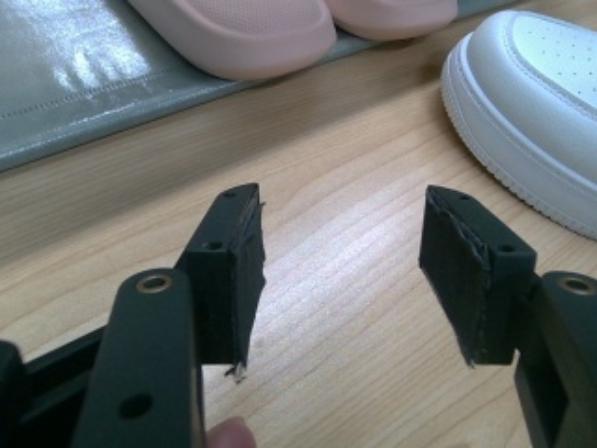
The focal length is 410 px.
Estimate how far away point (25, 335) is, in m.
0.142
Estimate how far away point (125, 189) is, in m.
0.180
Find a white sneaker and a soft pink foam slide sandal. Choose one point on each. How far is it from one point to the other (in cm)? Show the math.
White sneaker: at (579, 105), depth ≈ 19.2 cm
Soft pink foam slide sandal: at (249, 40), depth ≈ 19.6 cm
Offset across the image ≈ 16.2 cm
Depth offset = 19.6 − 19.2 = 0.4 cm
Straight-line distance = √(offset across the image² + depth offset²) = √(16.2² + 0.4²) = 16.2 cm
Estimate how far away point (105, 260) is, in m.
0.162
